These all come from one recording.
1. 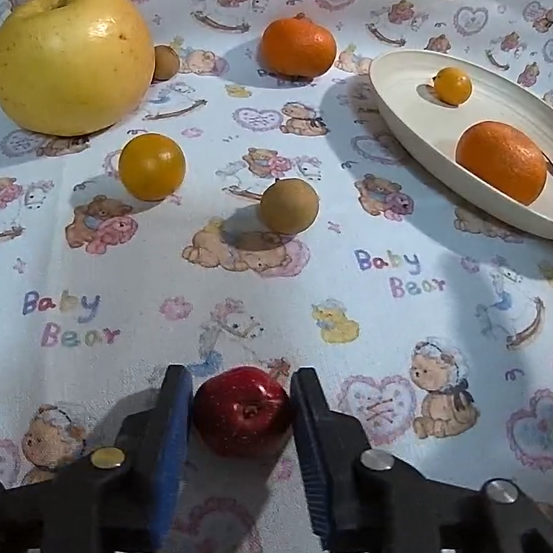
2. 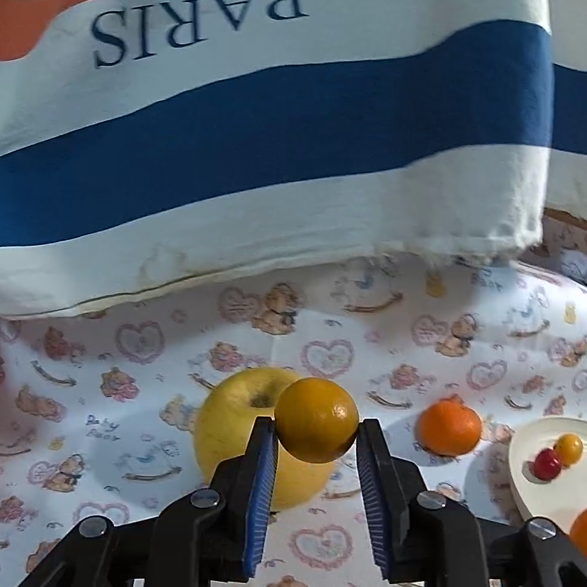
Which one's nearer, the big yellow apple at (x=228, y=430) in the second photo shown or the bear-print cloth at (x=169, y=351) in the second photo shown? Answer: The big yellow apple is in front.
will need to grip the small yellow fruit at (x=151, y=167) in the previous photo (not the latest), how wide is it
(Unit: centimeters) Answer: 2.8 centimeters
